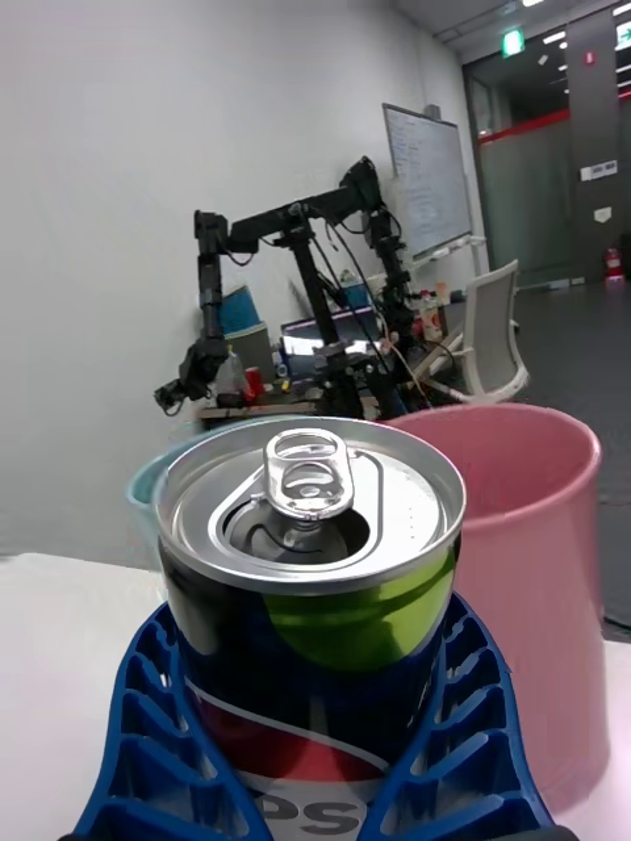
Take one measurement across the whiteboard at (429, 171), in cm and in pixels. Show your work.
Actual span ≈ 87.6 cm
Endpoints: (420, 114), (442, 245)
Span in the image = √((442 − 420)² + (245 − 114)²) = 133 px
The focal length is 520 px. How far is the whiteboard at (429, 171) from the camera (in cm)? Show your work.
Depth = focal length × actual span ÷ span in the image = 520 × 87.6 ÷ 133 = 342.5 cm
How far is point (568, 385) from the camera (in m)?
3.250
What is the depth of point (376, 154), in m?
3.581
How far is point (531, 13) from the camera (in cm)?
532.7
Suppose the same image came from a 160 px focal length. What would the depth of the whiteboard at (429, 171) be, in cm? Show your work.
Depth = focal length × actual span ÷ span in the image = 160 × 87.6 ÷ 133 = 105.4 cm
